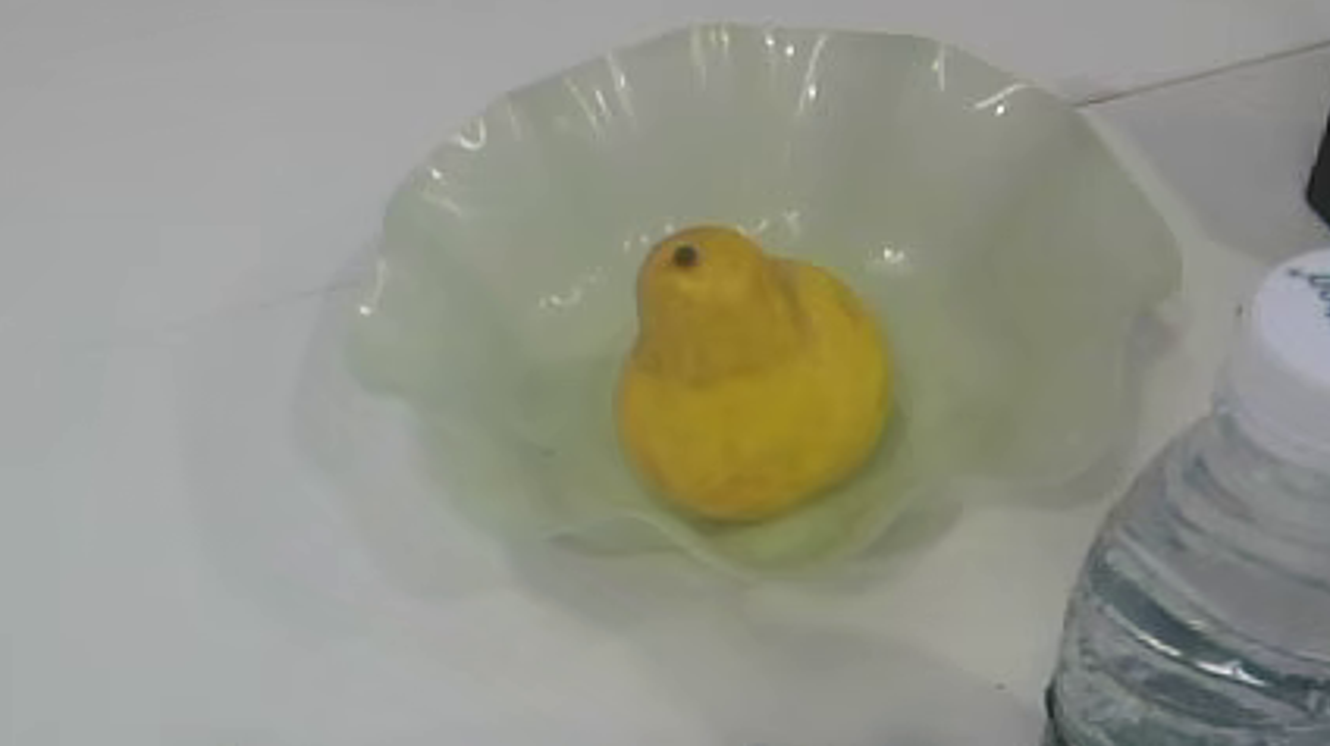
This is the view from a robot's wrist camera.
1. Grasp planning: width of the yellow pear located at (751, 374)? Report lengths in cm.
Something like 7 centimeters.
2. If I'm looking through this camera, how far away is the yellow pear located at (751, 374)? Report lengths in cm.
About 39 centimeters.
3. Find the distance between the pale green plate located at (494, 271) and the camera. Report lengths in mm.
Close to 482 millimeters.
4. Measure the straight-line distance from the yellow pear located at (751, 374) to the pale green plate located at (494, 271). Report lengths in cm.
Approximately 12 centimeters.
